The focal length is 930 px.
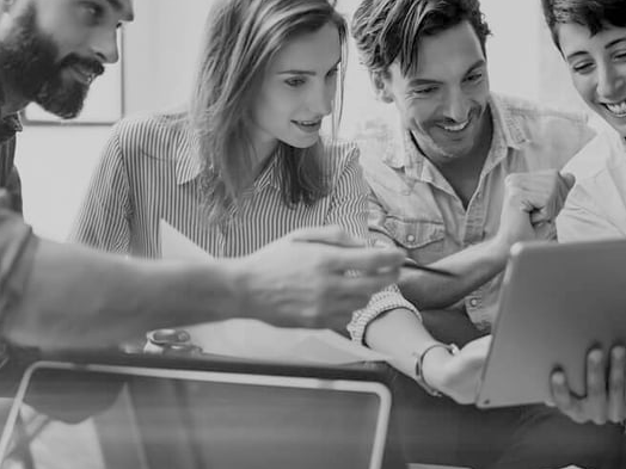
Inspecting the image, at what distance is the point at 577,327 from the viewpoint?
23.8 inches

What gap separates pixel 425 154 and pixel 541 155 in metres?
0.15

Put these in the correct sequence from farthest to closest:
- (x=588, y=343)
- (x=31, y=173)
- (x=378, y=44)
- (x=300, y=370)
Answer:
(x=31, y=173) → (x=378, y=44) → (x=588, y=343) → (x=300, y=370)

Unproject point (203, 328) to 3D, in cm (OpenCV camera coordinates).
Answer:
(-9, 8, 77)

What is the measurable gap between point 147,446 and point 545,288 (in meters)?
0.26

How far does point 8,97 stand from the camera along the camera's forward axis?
621 mm

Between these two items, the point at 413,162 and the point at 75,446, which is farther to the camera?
the point at 413,162

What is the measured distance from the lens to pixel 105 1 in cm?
62

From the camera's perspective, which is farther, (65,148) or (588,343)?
(65,148)

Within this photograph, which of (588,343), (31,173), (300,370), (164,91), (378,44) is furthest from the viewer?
(164,91)

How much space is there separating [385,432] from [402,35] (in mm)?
618

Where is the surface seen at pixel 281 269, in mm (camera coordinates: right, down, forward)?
(-18, 20, 545)

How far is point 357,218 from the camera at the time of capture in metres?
0.94

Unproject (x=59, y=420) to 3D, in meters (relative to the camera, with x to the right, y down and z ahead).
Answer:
(-0.15, 0.11, 0.57)

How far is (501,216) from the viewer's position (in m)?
1.08

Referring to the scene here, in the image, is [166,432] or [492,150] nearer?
[166,432]

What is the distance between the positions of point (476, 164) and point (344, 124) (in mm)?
584

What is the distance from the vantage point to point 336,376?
52cm

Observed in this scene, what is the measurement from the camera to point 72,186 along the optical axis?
1316 mm

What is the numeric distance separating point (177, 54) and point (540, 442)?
1.35m

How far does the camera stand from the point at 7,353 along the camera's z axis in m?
0.70

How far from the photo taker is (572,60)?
96cm

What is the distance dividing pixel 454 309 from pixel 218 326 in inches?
15.1
